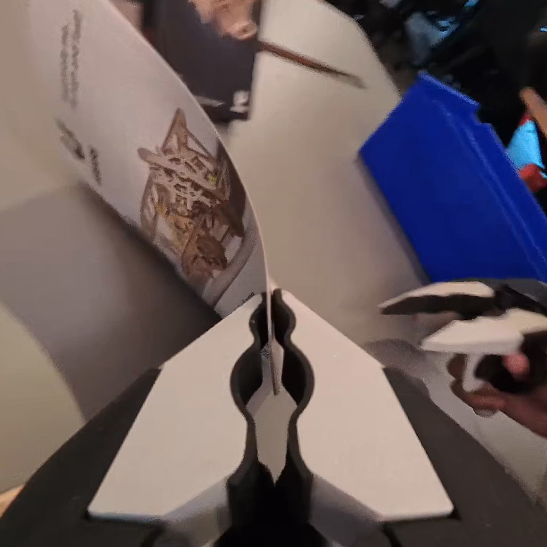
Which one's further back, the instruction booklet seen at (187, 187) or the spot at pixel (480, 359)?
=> spot at pixel (480, 359)
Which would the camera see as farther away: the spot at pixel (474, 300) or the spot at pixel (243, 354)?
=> spot at pixel (474, 300)
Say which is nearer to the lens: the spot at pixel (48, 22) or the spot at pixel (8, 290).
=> spot at pixel (48, 22)
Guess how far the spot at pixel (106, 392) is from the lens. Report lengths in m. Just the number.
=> 0.178
